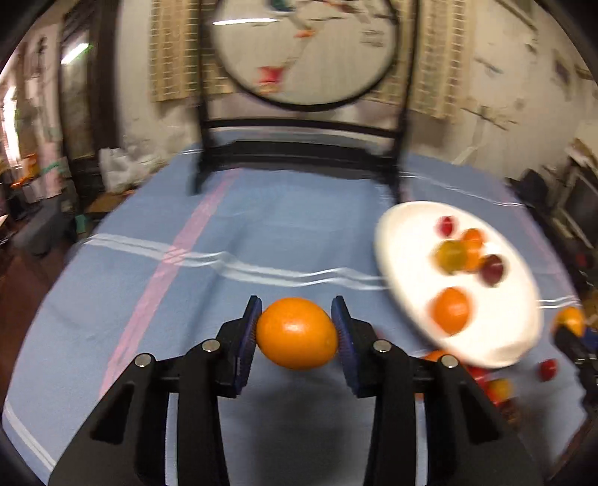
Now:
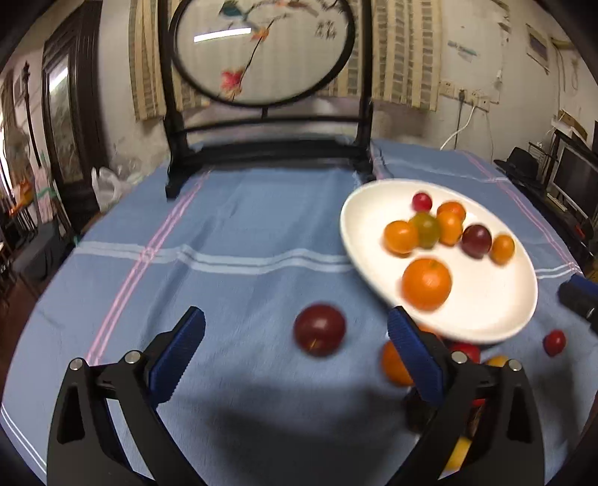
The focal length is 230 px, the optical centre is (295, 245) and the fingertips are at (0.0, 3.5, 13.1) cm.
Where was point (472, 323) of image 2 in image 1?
[485, 349]
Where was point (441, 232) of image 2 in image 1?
[466, 260]
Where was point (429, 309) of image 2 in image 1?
[452, 333]
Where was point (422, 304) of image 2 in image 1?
[447, 329]
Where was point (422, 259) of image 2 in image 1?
[452, 288]
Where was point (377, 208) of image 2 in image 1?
[409, 228]
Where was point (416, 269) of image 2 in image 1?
[447, 298]
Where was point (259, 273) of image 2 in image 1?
[298, 286]
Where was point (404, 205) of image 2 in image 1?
[431, 227]
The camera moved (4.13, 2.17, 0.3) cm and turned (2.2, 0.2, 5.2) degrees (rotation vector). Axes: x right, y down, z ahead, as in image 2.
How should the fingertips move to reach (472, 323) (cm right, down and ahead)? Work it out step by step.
In image 1: (485, 349)
Lens distortion: too large to triangulate
Depth by eye: about 15.4 cm
Right of the camera: about 16.1 cm
Down from the camera: about 7.1 cm
Offset = (right, down, depth) - fingertips = (16.1, 7.1, 15.4) - (0.0, 3.5, 13.1) = (16.1, 3.6, 2.3) cm
Between the fingers? no
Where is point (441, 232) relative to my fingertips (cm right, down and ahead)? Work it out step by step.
In image 1: (466, 260)
Lens distortion: too large to triangulate
Depth by eye: about 22.6 cm
Right of the camera: about 16.8 cm
Down from the camera: about -1.6 cm
Offset = (right, down, depth) - fingertips = (16.8, -1.6, 22.6) - (0.0, 3.5, 13.1) = (16.8, -5.1, 9.5) cm
Between the fingers? no
